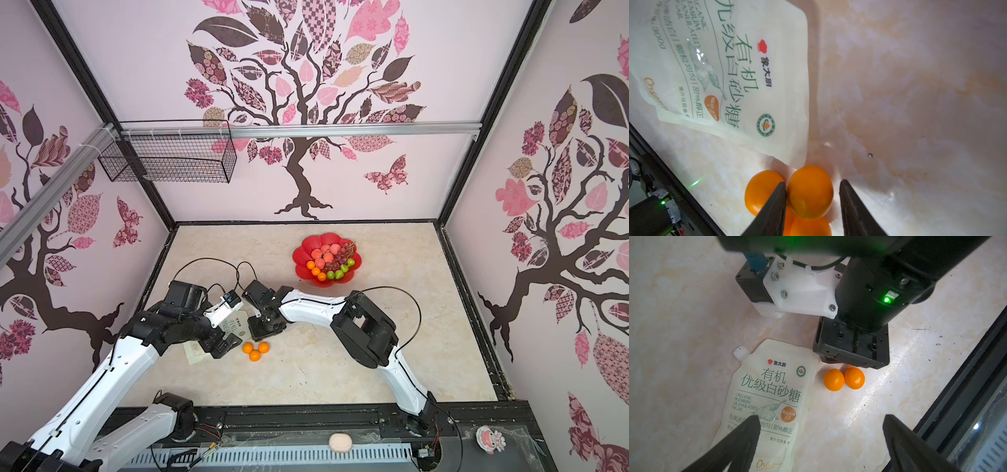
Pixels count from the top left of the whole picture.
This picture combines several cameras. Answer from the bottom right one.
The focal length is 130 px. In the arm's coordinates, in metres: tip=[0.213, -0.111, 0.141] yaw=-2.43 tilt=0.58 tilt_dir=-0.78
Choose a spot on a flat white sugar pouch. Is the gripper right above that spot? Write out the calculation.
Flat white sugar pouch: pixel (768, 399)
Where the gripper would land: (822, 388)
Gap right in the picture ≈ -0.094 m
Gap up in the picture ≈ -0.017 m
Picture right, in the arm's axes = (cos(yaw), sin(yaw)) = (cos(-2.43), sin(-2.43)) = (-0.757, -0.653)
Picture up, in the arm's axes = (-sin(yaw), cos(yaw)) = (0.653, -0.757)
Move = gap right · picture right + gap up · picture up = -0.094 · (-0.757, -0.653) + (-0.017) · (0.653, -0.757) = (0.060, 0.074) m
New position = tip + move = (0.213, -0.111) + (0.060, 0.074) = (0.273, -0.037) m
Length of the move = √(0.060² + 0.074²) = 0.095 m
Lined up (within 0.02 m)? 0.095 ≥ 0.02, so no
